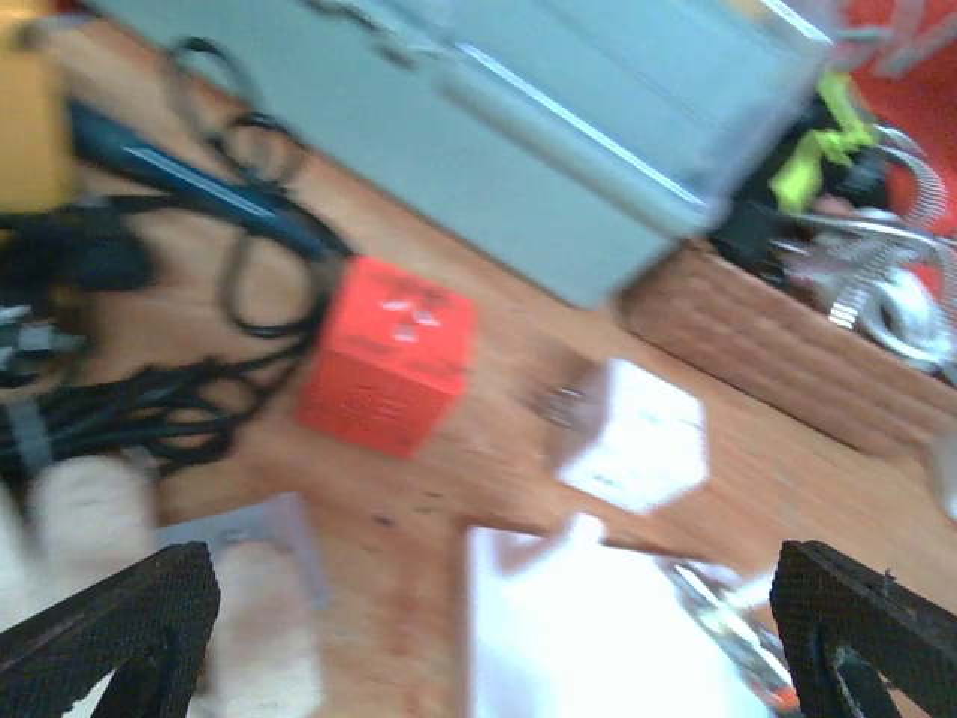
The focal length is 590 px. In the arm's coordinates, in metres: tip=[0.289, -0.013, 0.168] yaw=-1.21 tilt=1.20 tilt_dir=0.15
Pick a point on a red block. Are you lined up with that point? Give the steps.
Red block: at (391, 370)
Going straight down, the gripper lands at: (307, 707)
Offset right in the image: about 0.002 m
Offset up in the image: about 0.112 m
Image right, in the arm's axes = (cos(yaw), sin(yaw)) = (cos(-1.21), sin(-1.21)) = (0.353, -0.936)
Image up, in the arm's axes = (-sin(yaw), cos(yaw)) = (0.936, 0.353)
Move = offset right * image right + offset up * image up = 0.002 * (0.353, -0.936) + 0.112 * (0.936, 0.353) = (0.106, 0.038) m
Target = tip + move = (0.289, -0.013) + (0.106, 0.038) = (0.395, 0.025) m
Length of the move = sqrt(0.106^2 + 0.038^2) = 0.113 m
Lined up (within 0.02 m)? 0.113 >= 0.02, so no
